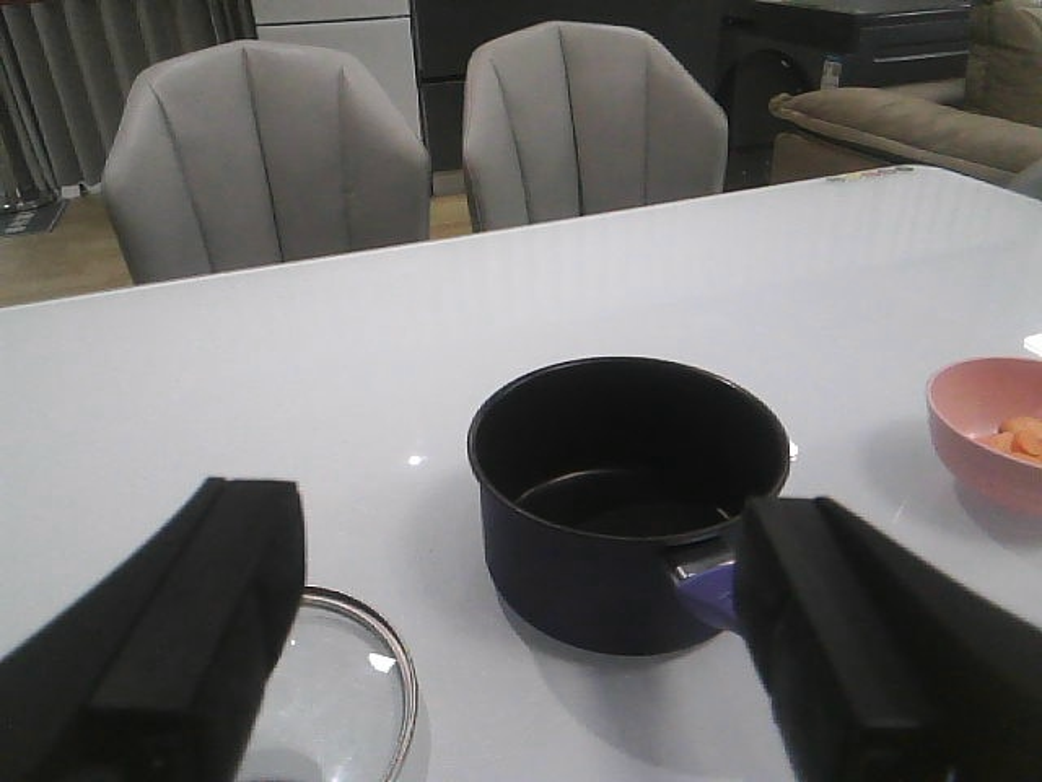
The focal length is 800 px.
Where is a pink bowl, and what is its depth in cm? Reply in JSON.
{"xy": [979, 391], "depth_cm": 54.0}
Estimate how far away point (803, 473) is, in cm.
53.1
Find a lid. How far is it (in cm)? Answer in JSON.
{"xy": [342, 696], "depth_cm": 40.2}
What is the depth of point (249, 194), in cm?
125.0
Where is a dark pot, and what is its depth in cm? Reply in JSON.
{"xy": [621, 468], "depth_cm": 52.8}
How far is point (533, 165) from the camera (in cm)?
134.6
